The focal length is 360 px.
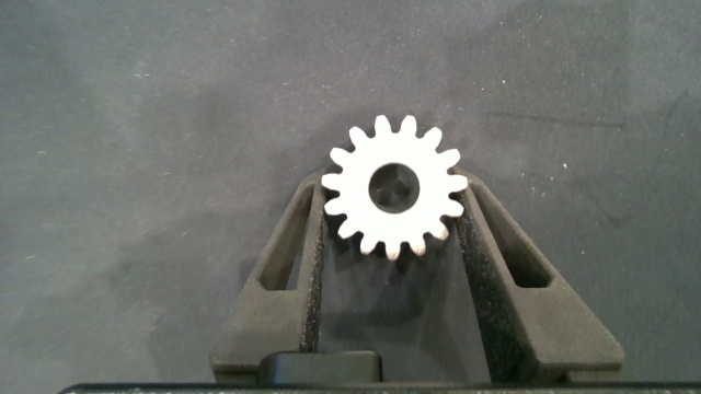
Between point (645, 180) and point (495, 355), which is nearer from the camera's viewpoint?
point (495, 355)

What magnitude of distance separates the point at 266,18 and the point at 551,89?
10.5cm

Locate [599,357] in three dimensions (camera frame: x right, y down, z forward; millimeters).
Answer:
(43, 28, 62)

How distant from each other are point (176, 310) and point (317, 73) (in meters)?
0.105

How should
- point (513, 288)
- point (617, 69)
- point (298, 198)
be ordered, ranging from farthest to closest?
point (617, 69), point (298, 198), point (513, 288)

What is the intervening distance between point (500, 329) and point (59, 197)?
0.162 m

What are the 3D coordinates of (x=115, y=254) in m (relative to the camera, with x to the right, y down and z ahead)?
(-0.094, 0.022, 0.138)

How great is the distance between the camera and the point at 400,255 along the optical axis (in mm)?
131

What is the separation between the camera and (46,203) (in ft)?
0.454

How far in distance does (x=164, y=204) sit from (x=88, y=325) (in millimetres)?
59

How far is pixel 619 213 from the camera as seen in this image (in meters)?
0.125

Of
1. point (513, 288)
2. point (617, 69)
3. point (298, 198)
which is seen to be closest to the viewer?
point (513, 288)

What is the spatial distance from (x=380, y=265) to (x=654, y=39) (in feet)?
0.402

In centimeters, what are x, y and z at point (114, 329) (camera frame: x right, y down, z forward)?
(-9.6, 5.3, 14.0)

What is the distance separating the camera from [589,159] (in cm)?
12.5

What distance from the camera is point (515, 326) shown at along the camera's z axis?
2.76 inches

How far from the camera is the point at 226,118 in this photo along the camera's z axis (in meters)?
0.132

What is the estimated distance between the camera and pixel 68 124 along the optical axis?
136mm

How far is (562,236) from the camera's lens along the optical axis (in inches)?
4.99

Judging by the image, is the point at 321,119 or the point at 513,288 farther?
the point at 321,119

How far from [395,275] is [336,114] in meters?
0.063

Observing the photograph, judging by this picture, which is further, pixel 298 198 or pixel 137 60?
pixel 137 60

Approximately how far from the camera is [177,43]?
5.15 inches
